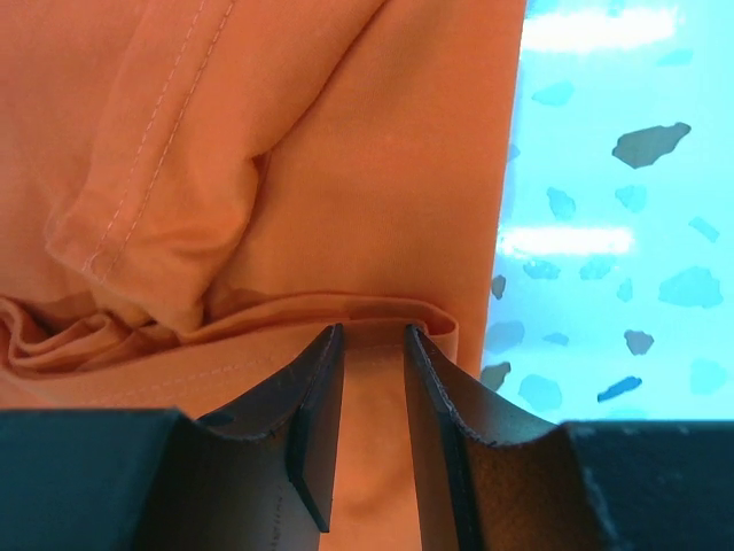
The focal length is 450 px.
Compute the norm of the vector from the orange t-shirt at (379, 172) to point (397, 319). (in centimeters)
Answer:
roughly 4.7 centimeters
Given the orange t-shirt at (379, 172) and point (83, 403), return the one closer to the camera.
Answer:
That would be the orange t-shirt at (379, 172).
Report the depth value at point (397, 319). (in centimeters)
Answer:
Roughly 14.6 centimeters.
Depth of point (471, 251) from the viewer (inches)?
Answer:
Approximately 5.5 inches.
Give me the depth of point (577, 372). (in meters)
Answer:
Maybe 0.159 meters.
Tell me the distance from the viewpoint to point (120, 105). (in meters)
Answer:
0.120 meters, roughly.
